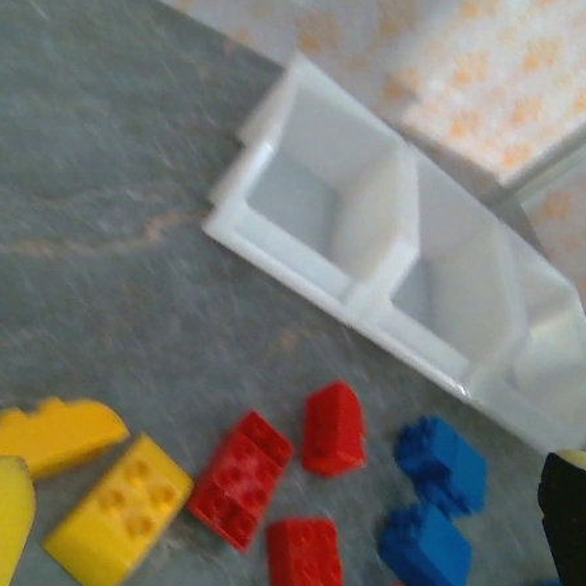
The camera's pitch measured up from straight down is 51 deg.
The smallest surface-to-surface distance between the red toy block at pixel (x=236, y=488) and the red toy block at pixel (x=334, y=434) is 21 millimetres.
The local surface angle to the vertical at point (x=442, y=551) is 88 deg.
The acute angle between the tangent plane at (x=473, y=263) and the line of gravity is 1 deg.
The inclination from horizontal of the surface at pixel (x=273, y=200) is 1 deg.
